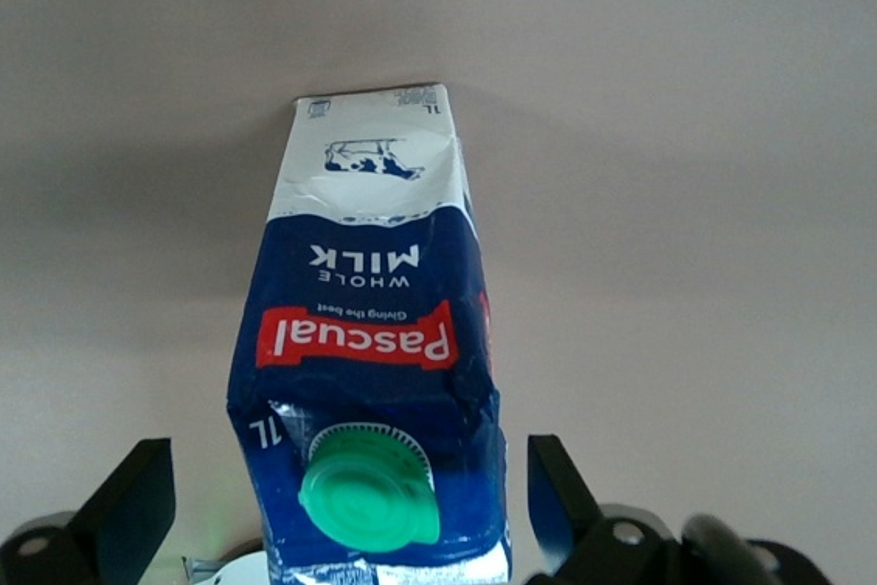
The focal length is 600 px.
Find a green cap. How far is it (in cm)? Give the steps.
Pixel: (367, 483)
Endpoints: (300, 488), (433, 488)
Apparent size = 433 - 300 = 133 px
True size ≈ 3.2 cm
Distance from the camera = focal length × true size / apparent size = 600 × 3.2 / 133 = 14.4 cm
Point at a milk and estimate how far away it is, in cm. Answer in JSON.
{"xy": [370, 382], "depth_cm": 14.9}
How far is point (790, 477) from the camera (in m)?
0.471
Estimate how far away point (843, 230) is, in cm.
34.7
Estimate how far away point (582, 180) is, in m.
0.326
